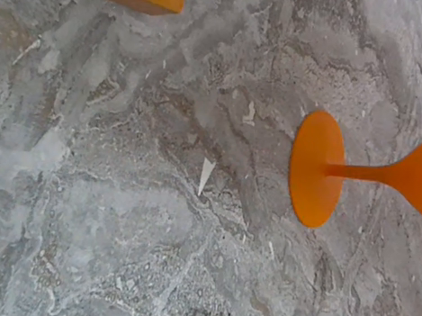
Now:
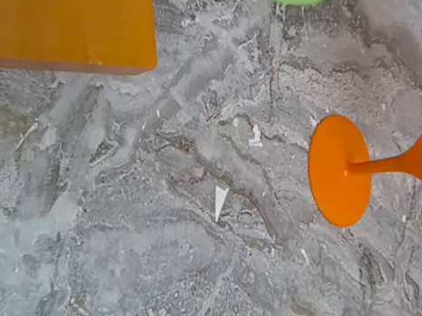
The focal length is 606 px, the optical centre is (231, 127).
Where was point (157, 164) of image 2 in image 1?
[154, 119]
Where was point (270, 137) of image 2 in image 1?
[262, 118]
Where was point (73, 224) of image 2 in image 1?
[57, 166]
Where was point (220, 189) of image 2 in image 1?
[208, 162]
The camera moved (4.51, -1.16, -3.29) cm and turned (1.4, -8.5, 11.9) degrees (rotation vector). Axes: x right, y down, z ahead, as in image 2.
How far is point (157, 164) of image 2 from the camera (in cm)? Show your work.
Match in image 1: (154, 119)
Lens distortion: small
Without the rotation = (154, 119) rotated by (-1.4, 8.5, -11.9) degrees = (245, 140)
Disparity in x = 245 - 157 = 88 px
Pixels from centre = 245 - 231 = 14 px
Depth = (focal length * move right - pixels from centre * move ahead) / disparity = (606 * 4.51 - 14 * (-3.29)) / 88 = (2733.06 - (-46.06)) / 88 = 2779.12 / 88 = 31.6 cm
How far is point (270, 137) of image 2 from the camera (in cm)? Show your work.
Match in image 1: (262, 118)
Lens distortion: small
Without the rotation = (262, 118) rotated by (-1.4, 8.5, -11.9) degrees = (352, 117)
Disparity in x = 352 - 270 = 82 px
Pixels from centre = 352 - 231 = 121 px
Depth = (focal length * move right - pixels from centre * move ahead) / disparity = (606 * 4.51 - 121 * (-3.29)) / 82 = (2733.06 - (-398.09)) / 82 = 3131.15 / 82 = 38.2 cm
